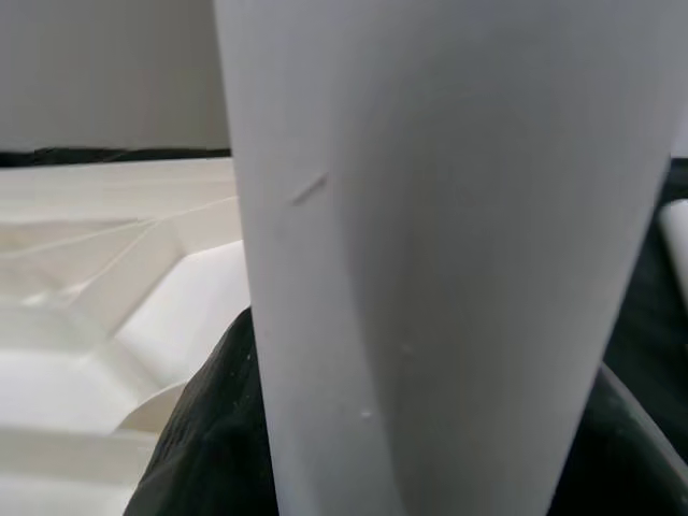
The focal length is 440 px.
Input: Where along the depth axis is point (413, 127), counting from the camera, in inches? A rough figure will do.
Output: Roughly 2 in
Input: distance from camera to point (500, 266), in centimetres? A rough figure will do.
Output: Roughly 5 cm
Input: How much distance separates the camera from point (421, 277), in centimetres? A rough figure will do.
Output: Roughly 5 cm
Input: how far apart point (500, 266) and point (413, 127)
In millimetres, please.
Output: Roughly 20 mm
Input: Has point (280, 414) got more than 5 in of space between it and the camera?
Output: No
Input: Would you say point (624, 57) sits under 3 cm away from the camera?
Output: No
